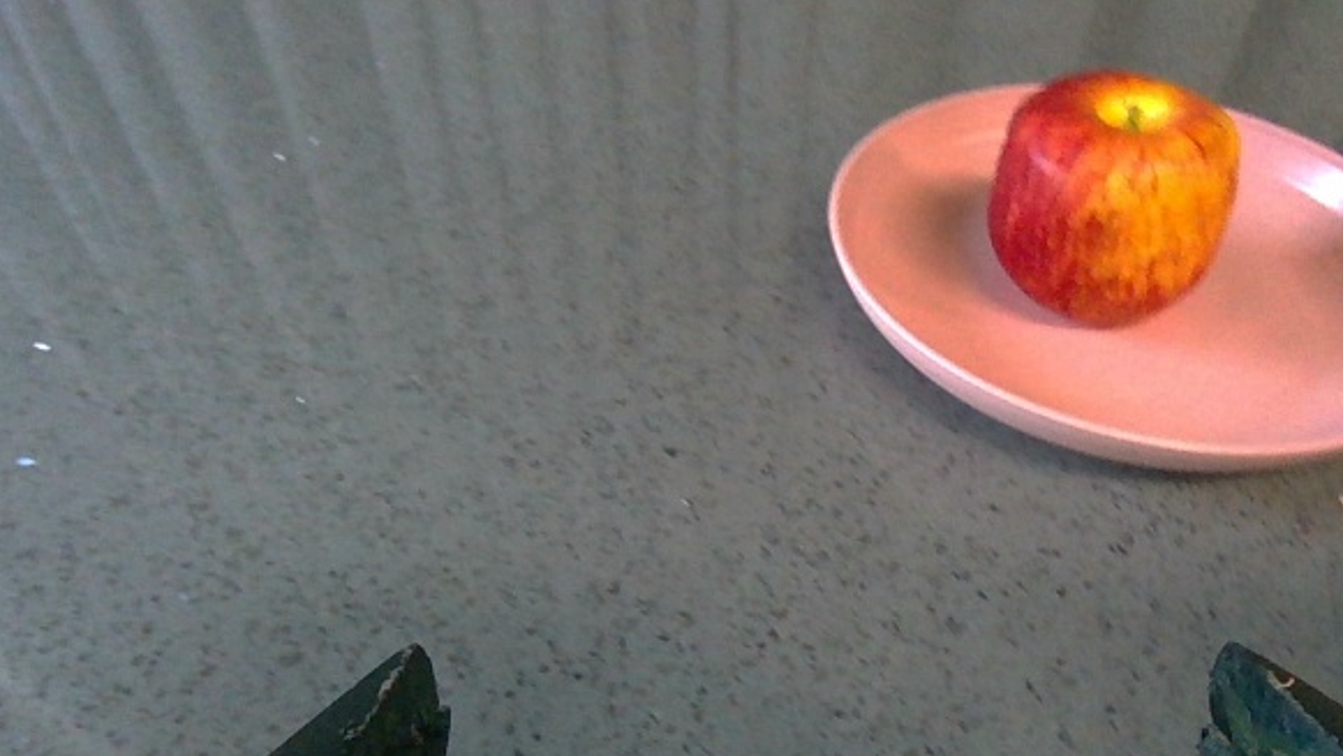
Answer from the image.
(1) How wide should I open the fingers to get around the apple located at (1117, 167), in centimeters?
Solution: About 7 centimeters, judging by the image.
